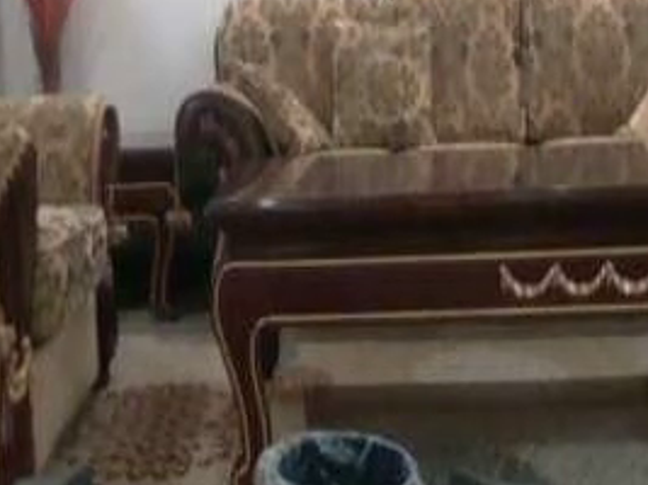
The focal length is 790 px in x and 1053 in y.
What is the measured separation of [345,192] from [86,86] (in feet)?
6.859

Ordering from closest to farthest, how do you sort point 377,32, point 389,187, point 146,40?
point 389,187 < point 377,32 < point 146,40

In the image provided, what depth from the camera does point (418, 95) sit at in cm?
320.4

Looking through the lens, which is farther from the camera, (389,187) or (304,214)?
(389,187)

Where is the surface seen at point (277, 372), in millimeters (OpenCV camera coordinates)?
(-148, 290, 2392)

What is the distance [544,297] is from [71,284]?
3.413ft

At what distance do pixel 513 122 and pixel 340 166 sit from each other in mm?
1242

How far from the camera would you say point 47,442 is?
177.8 cm

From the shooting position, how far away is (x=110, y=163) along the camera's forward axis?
7.491ft

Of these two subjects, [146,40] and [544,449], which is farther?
[146,40]

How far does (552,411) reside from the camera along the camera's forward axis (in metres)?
2.140

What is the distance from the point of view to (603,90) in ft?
10.860

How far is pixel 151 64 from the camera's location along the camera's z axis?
354.6cm

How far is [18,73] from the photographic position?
3.525 metres

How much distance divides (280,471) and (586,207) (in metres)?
0.809

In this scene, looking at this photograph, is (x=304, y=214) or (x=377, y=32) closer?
(x=304, y=214)

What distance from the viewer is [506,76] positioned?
10.917ft

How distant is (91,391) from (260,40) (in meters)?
1.461

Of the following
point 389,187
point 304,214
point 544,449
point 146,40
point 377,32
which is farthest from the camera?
point 146,40

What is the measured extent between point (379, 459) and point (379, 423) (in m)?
0.803

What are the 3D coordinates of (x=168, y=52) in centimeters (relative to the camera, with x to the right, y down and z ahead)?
(-72.3, -66.6, 354.5)

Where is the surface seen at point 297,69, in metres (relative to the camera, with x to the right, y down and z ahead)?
(-0.123, -0.551, 3.273)

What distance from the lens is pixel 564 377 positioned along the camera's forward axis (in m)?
2.383
